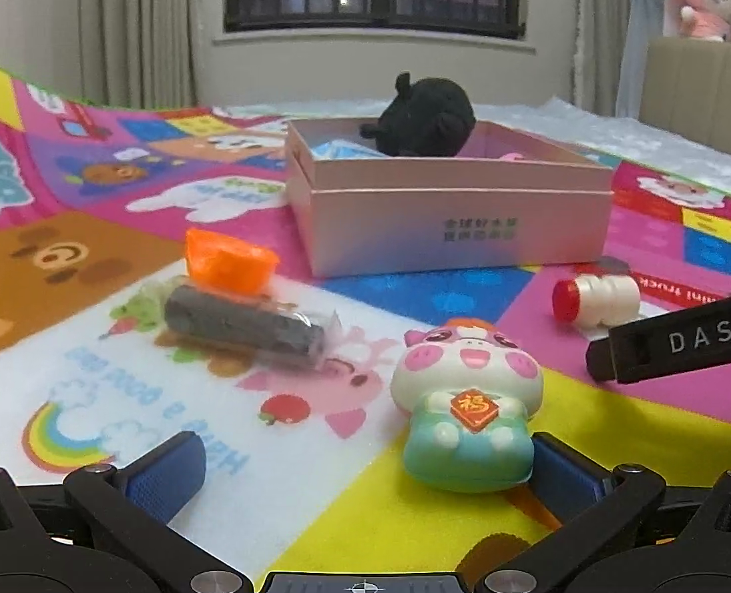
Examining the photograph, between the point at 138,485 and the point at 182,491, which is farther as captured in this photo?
the point at 182,491

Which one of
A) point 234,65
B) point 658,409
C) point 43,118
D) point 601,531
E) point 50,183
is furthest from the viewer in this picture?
point 234,65

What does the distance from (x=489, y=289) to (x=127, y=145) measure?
563 mm

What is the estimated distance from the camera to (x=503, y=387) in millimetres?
138

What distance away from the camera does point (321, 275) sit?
0.275m

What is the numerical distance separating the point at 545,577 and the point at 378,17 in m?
2.287

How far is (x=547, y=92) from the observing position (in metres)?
2.150

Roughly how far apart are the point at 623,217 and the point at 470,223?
21.2 cm

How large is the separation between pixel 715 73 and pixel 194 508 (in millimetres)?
1578

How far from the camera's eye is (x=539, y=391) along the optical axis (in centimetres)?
14.2

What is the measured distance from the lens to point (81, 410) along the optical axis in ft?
0.553

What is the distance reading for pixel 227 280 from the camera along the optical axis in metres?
0.232

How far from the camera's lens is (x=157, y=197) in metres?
0.431

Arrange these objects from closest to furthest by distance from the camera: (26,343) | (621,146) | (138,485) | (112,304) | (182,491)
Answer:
(138,485), (182,491), (26,343), (112,304), (621,146)

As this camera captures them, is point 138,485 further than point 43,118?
No

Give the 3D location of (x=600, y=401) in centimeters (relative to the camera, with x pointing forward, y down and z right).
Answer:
(17.9, 4.1, 9.3)

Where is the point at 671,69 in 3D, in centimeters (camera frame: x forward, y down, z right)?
(125.1, -73.3, 96.9)

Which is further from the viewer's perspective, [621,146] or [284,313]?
[621,146]

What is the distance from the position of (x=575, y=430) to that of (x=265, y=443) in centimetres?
11.0

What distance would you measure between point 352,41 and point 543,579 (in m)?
2.203

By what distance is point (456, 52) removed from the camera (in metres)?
2.027

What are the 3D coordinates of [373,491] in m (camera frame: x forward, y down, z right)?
(0.142, 0.058, 0.002)

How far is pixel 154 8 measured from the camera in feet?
5.335
